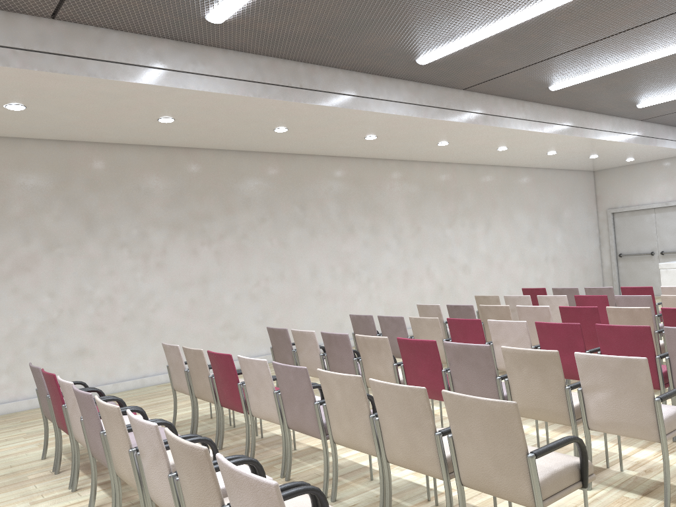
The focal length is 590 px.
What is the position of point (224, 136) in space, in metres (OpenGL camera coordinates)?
(-1.65, 1.69, -8.47)

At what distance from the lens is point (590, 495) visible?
3646 mm

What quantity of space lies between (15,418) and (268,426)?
11.3ft

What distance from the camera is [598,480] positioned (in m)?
3.87

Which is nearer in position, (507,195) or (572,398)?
(572,398)

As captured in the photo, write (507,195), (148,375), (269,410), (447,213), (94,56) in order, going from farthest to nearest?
1. (507,195)
2. (447,213)
3. (148,375)
4. (94,56)
5. (269,410)

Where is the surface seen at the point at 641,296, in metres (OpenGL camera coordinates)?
(3.61, -0.51, -6.97)

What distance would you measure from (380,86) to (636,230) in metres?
10.7

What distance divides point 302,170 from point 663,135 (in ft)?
26.9

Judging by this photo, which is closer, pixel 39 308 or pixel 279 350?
pixel 279 350

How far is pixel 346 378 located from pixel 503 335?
2.58 m

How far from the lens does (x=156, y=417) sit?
21.4 ft

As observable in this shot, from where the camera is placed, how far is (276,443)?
5229mm

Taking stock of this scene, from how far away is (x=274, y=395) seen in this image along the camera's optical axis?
437cm

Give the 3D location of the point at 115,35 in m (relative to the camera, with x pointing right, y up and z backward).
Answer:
(-2.17, 2.13, -5.71)

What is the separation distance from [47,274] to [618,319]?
6.95 metres

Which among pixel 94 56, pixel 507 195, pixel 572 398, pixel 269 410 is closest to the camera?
pixel 572 398

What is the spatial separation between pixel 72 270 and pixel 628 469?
22.8ft

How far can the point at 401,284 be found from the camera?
11581 mm

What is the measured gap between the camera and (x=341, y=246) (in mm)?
10741

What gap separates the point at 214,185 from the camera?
9.27 m

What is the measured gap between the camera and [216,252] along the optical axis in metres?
9.23

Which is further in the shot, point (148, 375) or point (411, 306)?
point (411, 306)
